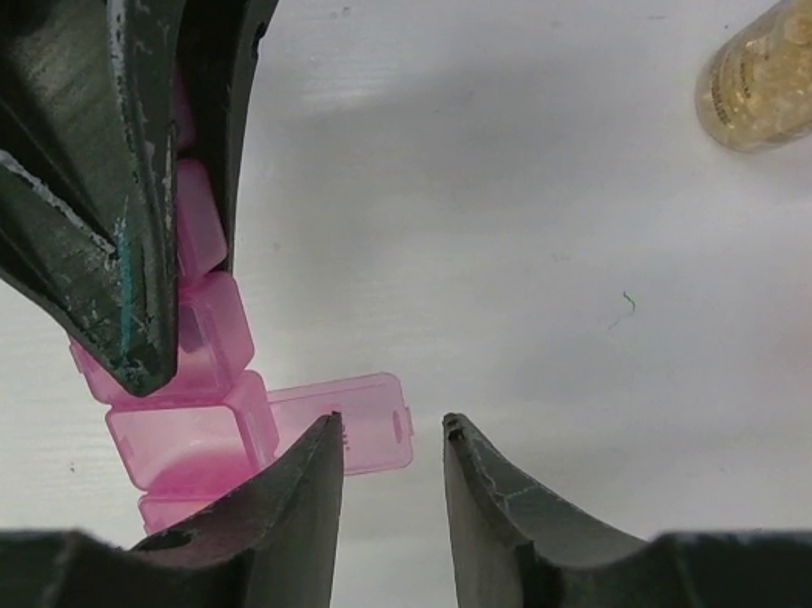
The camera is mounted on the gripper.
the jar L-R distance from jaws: 13.9cm to the right
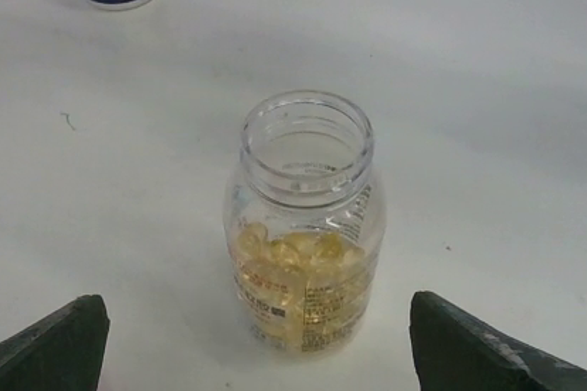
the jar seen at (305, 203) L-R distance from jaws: 1.3cm to the right
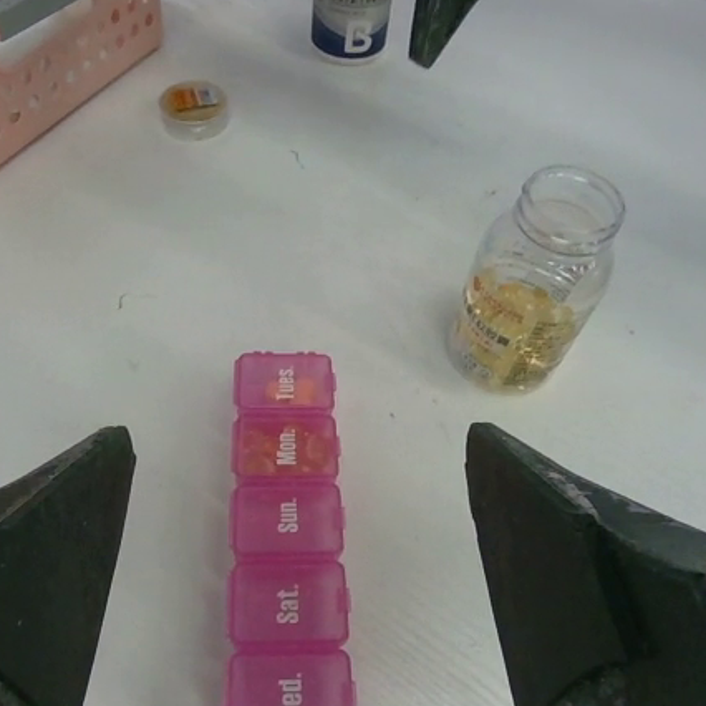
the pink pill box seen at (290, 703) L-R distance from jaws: 0.3cm to the left
